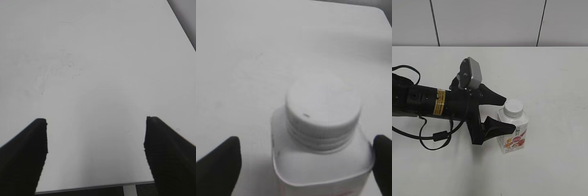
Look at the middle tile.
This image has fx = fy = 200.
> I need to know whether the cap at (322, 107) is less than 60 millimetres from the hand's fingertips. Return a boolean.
true
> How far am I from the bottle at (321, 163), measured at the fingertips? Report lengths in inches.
about 0.8 inches
